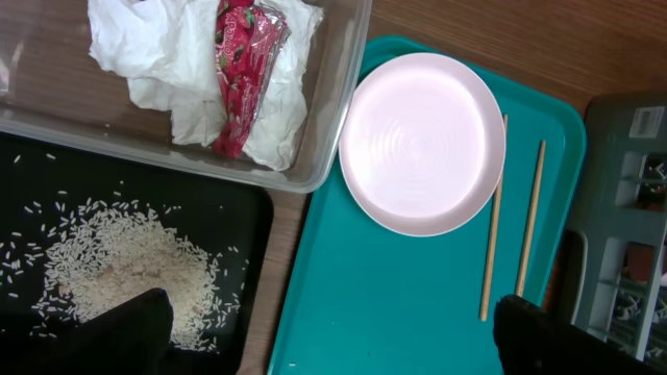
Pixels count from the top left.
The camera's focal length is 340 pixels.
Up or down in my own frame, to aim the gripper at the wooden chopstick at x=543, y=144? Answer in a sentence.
In the tool frame, the vertical direction toward the wooden chopstick at x=543, y=144 is down.

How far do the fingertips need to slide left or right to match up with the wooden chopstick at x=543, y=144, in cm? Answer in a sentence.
The sideways correction needed to align the end effector with the wooden chopstick at x=543, y=144 is 24.9 centimeters right.

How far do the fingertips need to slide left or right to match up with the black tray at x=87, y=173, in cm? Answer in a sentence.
The sideways correction needed to align the end effector with the black tray at x=87, y=173 is 21.6 centimeters left.

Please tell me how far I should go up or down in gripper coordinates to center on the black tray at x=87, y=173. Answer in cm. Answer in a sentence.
For the arm to point straight at the black tray at x=87, y=173, its up/down shift in the gripper frame is 4.5 centimeters down.

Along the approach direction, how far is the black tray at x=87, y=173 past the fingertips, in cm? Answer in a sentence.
In the pointing direction, the distance still to close between the jaws and the black tray at x=87, y=173 is 19.8 centimeters.

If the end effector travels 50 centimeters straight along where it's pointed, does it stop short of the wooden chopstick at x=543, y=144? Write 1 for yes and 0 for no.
0

